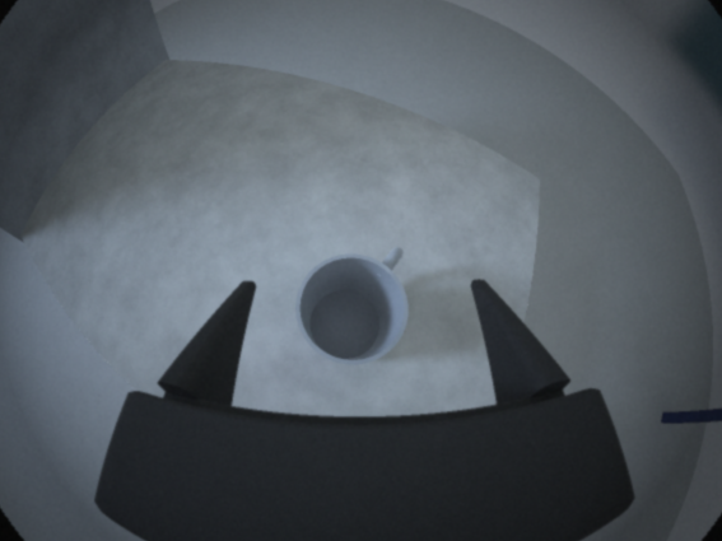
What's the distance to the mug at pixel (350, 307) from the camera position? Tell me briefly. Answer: Looks like 27.7 centimeters.
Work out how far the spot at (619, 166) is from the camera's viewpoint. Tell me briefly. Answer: It's about 153.2 centimeters away.
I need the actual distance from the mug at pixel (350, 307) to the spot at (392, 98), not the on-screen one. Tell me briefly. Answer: Just about 140.6 centimeters.
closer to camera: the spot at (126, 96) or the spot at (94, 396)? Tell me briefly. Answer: It's the spot at (126, 96).
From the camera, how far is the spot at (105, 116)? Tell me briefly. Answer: Somewhere near 33.9 centimeters.
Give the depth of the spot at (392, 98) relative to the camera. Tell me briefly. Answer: It's about 127.1 centimeters away.
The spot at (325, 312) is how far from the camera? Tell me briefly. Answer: 27.2 centimeters.
